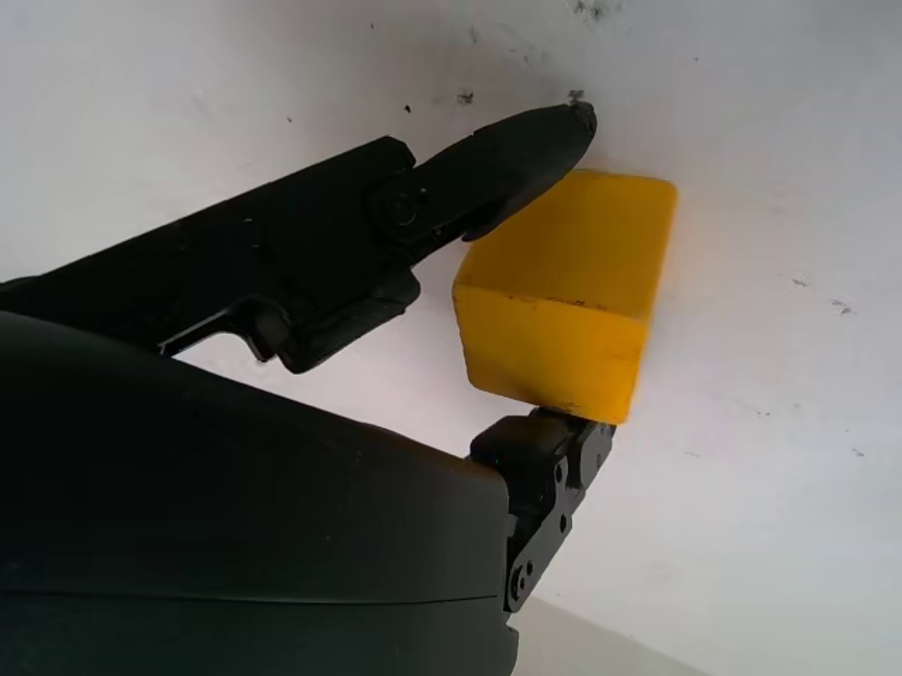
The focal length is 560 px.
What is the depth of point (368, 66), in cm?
15.3
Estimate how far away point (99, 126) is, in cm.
22.2
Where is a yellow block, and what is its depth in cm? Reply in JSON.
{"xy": [553, 289], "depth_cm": 12.6}
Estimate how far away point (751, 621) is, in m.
0.368
